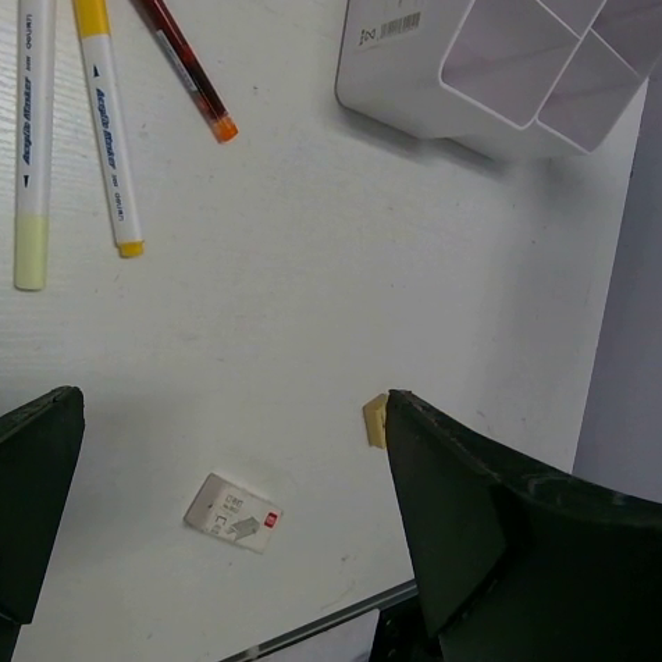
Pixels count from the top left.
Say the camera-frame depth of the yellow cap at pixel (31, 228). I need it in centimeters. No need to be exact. 23 cm
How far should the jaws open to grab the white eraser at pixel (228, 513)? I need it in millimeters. 29 mm
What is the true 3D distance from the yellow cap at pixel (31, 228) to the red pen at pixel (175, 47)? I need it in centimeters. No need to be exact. 11 cm
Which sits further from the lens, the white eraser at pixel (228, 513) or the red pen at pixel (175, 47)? The white eraser
